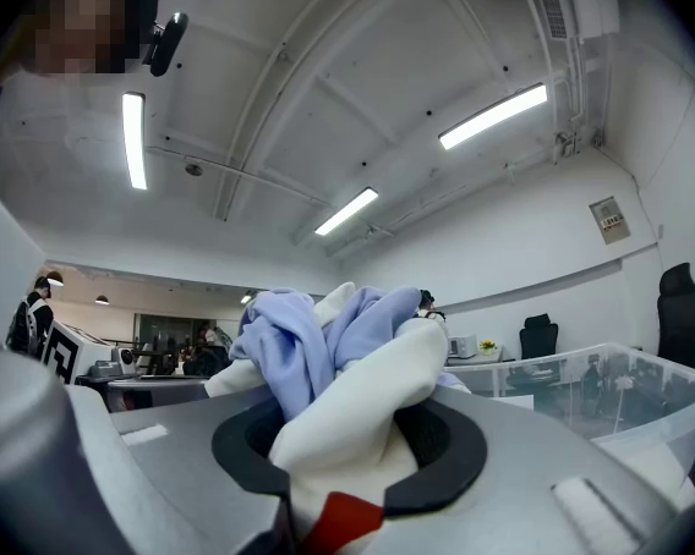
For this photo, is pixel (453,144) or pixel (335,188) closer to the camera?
Pixel (453,144).
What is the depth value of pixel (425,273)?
2.98 m.
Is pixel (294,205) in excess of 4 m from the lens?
Nope.
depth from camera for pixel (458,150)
1.95 m.
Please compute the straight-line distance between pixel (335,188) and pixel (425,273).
2.01 m.
